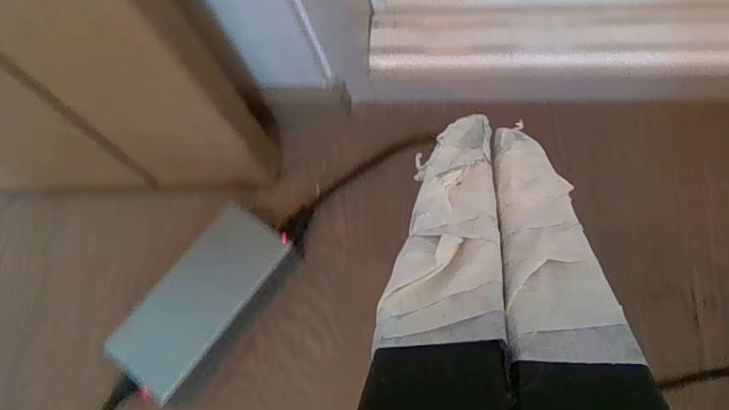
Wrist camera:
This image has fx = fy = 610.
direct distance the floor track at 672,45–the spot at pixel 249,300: 59.0 cm
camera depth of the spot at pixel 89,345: 77.6 cm
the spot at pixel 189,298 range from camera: 71.3 cm
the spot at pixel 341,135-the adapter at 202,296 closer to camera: the adapter at 202,296
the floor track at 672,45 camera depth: 71.3 cm
